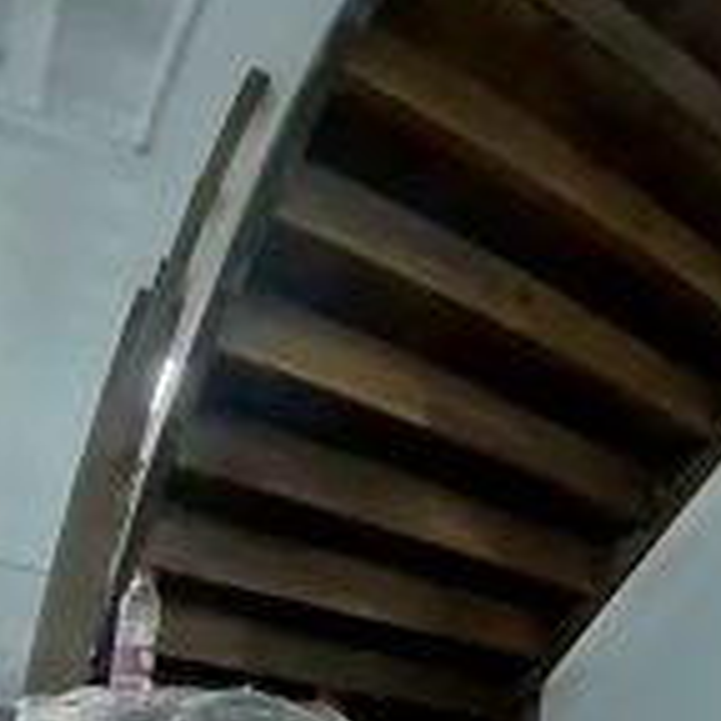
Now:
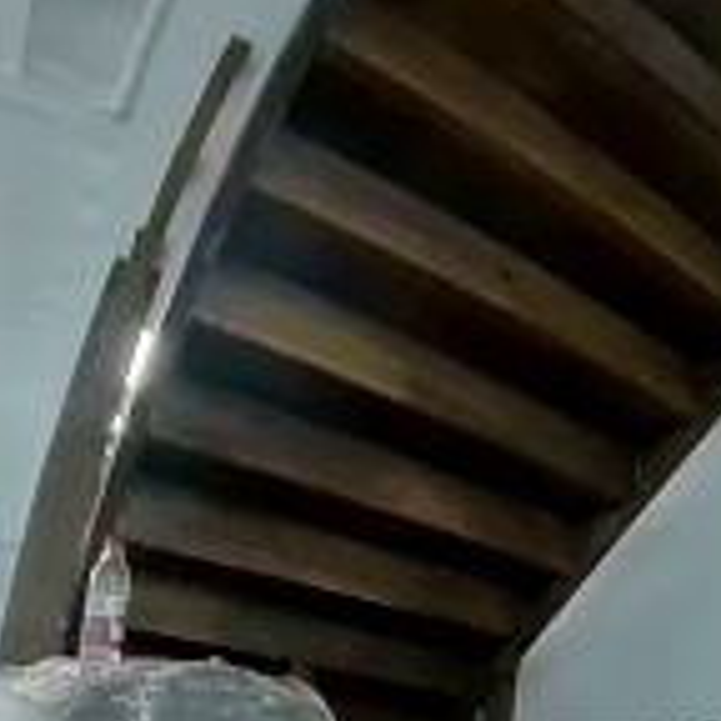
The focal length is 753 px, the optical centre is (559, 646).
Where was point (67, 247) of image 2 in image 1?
[91, 277]
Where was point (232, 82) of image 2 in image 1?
[253, 113]
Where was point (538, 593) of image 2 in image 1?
[562, 614]
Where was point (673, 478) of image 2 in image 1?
[695, 498]
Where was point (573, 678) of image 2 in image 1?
[598, 699]
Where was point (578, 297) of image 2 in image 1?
[598, 321]
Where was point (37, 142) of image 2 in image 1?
[60, 174]
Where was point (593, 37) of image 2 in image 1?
[608, 63]
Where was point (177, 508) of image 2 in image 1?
[204, 534]
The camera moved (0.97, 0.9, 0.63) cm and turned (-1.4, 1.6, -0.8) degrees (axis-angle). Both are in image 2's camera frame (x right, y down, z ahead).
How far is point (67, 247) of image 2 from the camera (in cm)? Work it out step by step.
Same point in image 1: (91, 277)
Lens distortion: too large to triangulate
Depth by eye ≈ 198.5 cm
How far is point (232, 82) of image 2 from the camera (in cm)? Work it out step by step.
Same point in image 1: (253, 113)
Lens distortion: too large to triangulate
Depth by eye ≈ 130.0 cm
